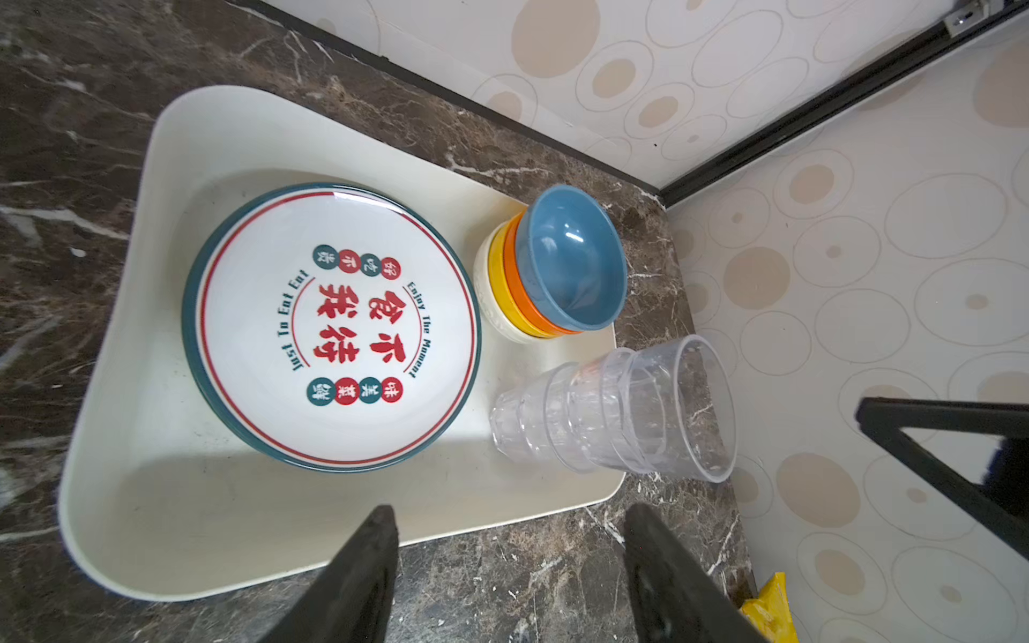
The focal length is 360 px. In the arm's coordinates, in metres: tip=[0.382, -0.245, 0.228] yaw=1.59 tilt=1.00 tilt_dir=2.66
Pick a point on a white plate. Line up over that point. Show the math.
White plate: pixel (308, 331)
Spot straight below the gripper: (322, 493)
Offset right in the image: about -0.029 m
Offset up in the image: about 0.100 m
Image right, in the arm's axes = (cos(yaw), sin(yaw)) = (cos(1.59), sin(1.59)) = (-0.019, 1.000)
Image up, in the arm's axes = (-sin(yaw), cos(yaw)) = (-1.000, -0.019)
Move = offset right * image right + offset up * image up = -0.029 * (-0.019, 1.000) + 0.100 * (-1.000, -0.019) = (-0.099, -0.031) m
New position = tip + move = (0.382, -0.245) + (-0.099, -0.031) = (0.283, -0.276) m
Length of the move = sqrt((-0.099)^2 + (-0.031)^2) = 0.104 m
Lined up before the move (within 0.02 m)? 0.104 >= 0.02, so no
